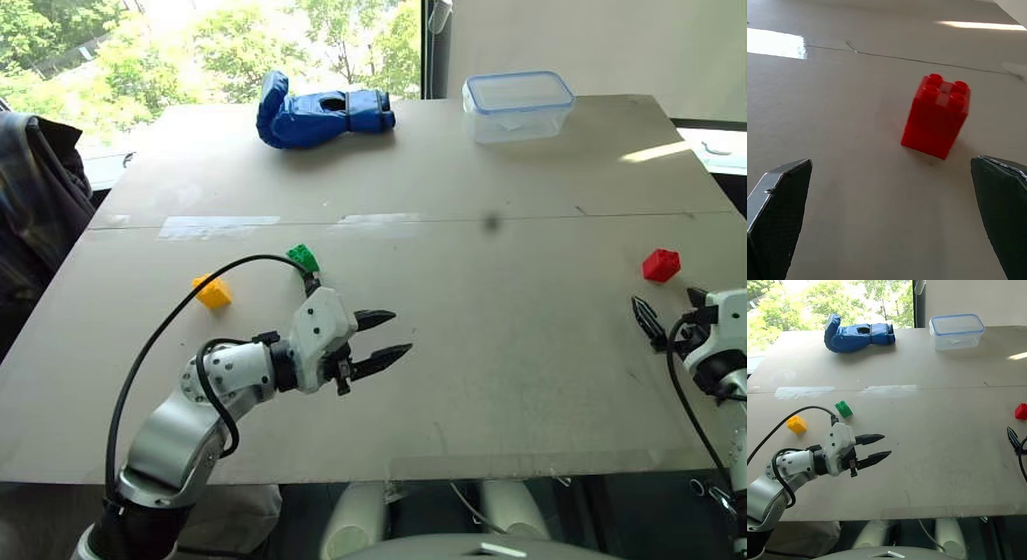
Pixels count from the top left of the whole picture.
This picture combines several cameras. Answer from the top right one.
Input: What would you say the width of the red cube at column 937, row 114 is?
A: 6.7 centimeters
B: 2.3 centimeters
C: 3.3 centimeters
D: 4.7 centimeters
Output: C: 3.3 centimeters
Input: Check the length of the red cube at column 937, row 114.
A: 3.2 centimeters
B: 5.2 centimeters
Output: B: 5.2 centimeters
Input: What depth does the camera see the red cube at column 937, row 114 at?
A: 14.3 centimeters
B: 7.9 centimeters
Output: A: 14.3 centimeters
